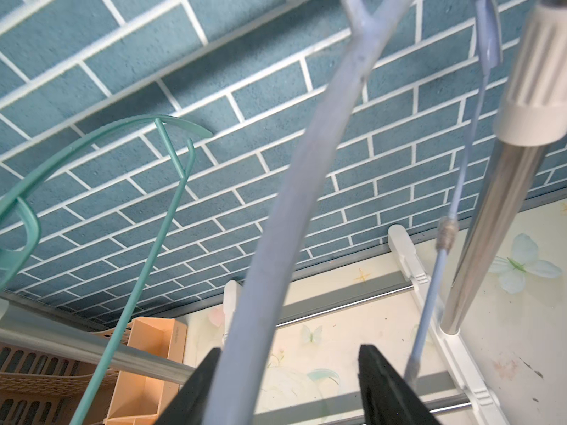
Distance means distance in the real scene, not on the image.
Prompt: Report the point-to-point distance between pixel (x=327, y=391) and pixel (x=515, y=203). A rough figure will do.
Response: 15 inches

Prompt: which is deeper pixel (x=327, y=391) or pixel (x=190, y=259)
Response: pixel (x=190, y=259)

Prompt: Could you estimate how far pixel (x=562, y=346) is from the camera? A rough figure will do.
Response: 13 inches

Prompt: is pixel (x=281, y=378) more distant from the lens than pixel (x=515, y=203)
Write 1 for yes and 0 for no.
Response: 1

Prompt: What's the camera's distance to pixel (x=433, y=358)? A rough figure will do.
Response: 14 inches

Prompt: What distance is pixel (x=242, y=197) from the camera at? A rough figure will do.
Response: 16 inches

